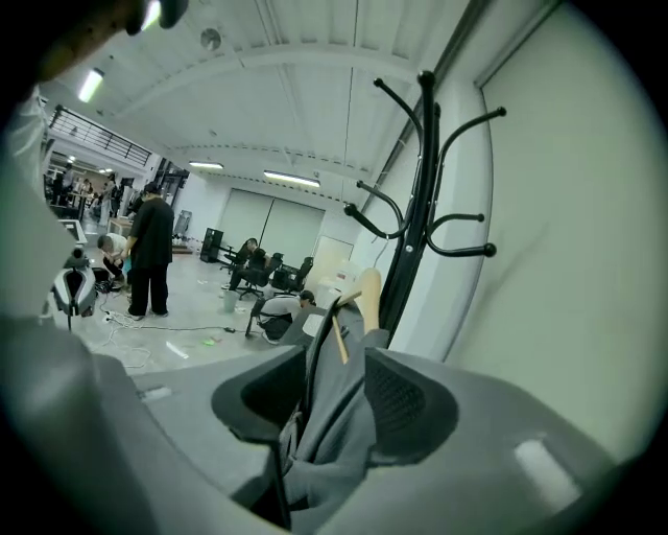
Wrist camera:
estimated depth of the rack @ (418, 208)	0.25 m.
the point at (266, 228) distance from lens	4.20 m.
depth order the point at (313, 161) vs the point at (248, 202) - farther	The point at (248, 202).
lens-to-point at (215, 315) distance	1.91 m.
